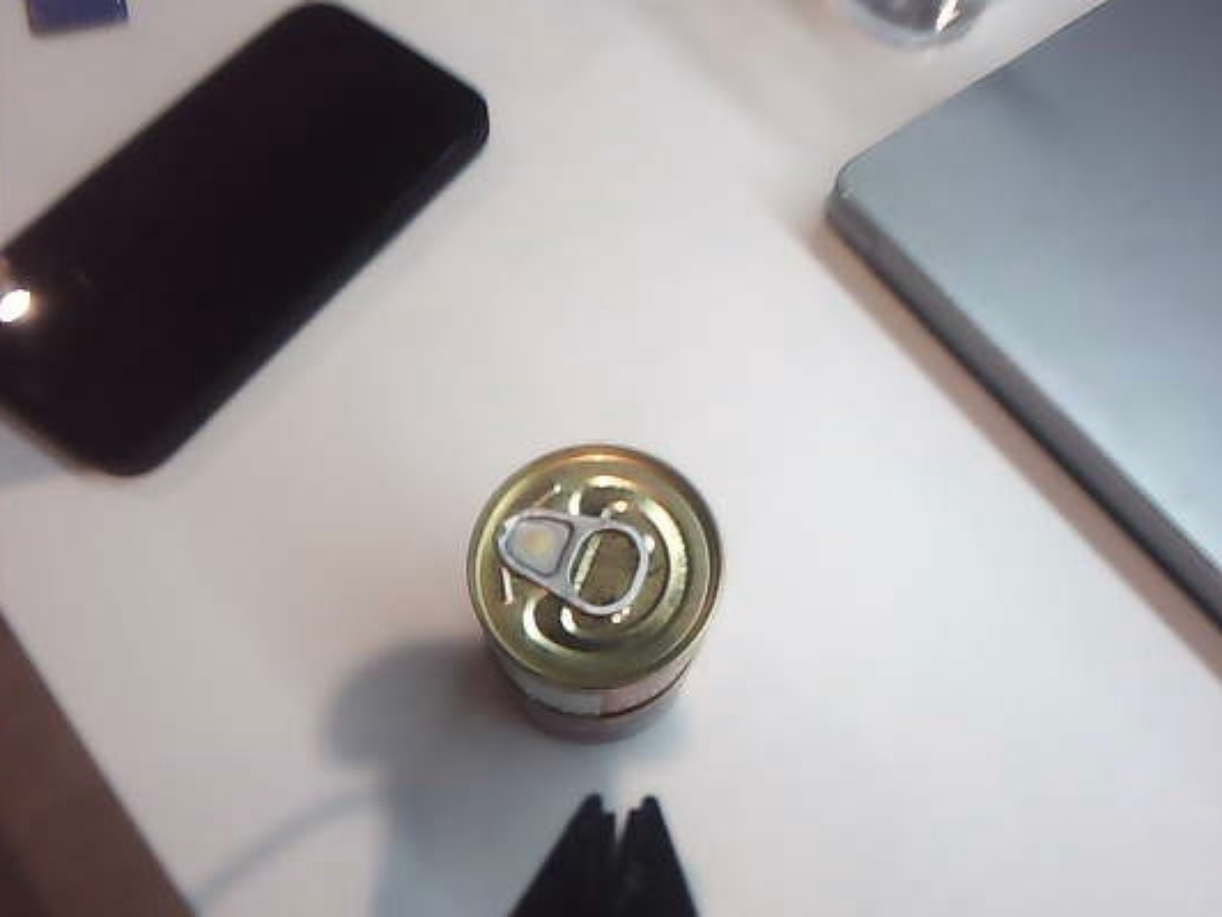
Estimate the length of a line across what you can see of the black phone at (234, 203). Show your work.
Actual span ≈ 16.1 cm
Opposite edges: (17, 418), (398, 42)
Apparent span = √((398 − 17)² + (418 − 42)²) = 535 px
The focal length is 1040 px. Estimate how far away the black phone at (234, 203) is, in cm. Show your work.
Depth = focal length × actual span / apparent span = 1040 × 16.1 / 535 = 31.3 cm
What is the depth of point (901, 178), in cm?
33.0
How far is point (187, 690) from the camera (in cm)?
26.5
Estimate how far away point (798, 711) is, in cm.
27.9
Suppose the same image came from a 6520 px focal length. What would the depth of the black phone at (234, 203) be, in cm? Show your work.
Depth = focal length × actual span / apparent span = 6520 × 16.1 / 535 = 196.2 cm
